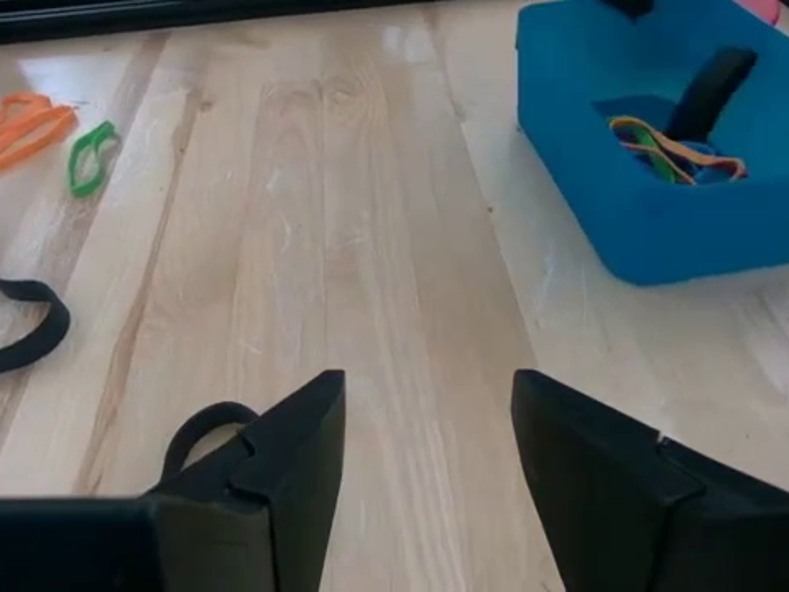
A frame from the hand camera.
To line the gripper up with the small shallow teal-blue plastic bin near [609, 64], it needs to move 15 cm right.
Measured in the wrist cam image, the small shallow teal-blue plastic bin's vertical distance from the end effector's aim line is 8 cm up.
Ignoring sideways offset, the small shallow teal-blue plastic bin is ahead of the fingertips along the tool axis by 30 cm.
